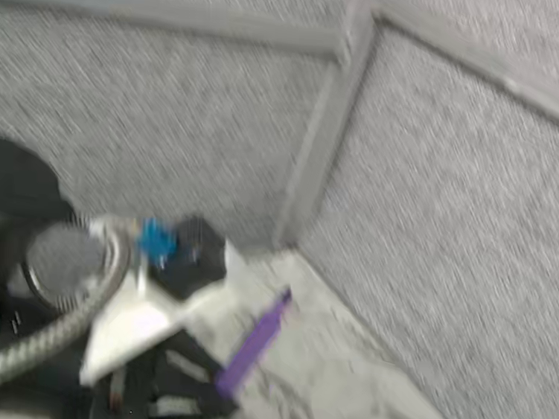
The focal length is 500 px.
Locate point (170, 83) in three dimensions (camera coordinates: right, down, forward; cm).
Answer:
(-15.0, -17.3, 76.2)

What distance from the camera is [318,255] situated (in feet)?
3.30

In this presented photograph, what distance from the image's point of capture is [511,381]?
27.32 inches

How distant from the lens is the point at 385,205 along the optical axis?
864 millimetres

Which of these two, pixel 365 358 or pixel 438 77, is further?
pixel 365 358

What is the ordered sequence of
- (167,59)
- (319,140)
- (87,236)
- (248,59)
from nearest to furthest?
(87,236) → (167,59) → (248,59) → (319,140)

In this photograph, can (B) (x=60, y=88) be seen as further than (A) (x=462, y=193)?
No

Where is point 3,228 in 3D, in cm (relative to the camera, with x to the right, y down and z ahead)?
(-11.2, 0.6, 23.8)

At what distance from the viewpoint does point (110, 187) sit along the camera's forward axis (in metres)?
0.81

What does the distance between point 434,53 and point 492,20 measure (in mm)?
109

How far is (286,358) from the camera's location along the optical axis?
2.523 ft

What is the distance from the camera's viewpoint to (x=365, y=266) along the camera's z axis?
35.55 inches

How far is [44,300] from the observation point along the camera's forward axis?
0.29 m

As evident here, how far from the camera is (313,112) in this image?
934mm

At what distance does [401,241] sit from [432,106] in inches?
8.68

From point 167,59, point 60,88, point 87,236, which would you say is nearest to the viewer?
point 87,236

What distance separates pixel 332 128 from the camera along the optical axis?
92.4cm

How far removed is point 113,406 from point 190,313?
6.0 centimetres

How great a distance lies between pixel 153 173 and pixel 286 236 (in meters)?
0.31

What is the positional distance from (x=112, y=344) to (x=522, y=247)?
1.912 feet

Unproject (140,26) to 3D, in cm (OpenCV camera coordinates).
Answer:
(-17.6, -22.8, 69.6)

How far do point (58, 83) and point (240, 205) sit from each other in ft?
1.22
